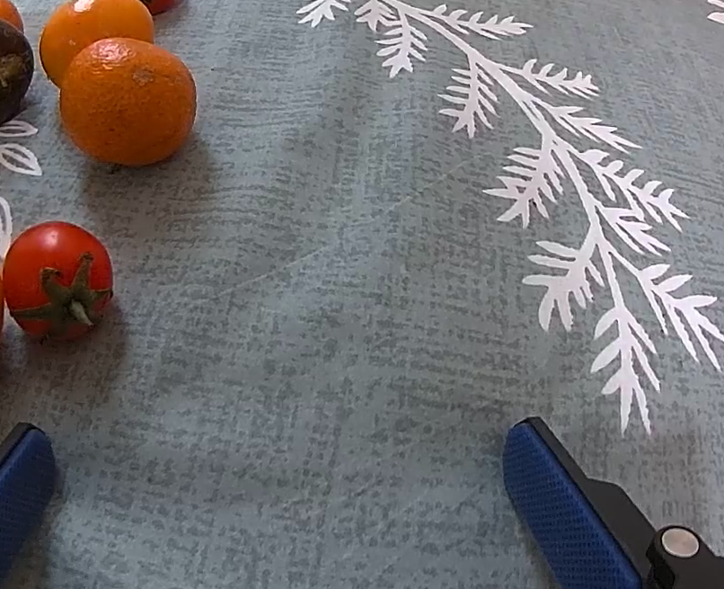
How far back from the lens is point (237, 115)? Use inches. 6.4 in.
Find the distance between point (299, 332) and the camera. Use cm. 12.5 cm.
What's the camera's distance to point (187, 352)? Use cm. 11.9 cm.
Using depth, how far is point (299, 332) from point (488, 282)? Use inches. 1.9 in.
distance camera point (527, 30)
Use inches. 8.3 in.
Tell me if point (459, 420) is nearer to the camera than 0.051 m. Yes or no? No.
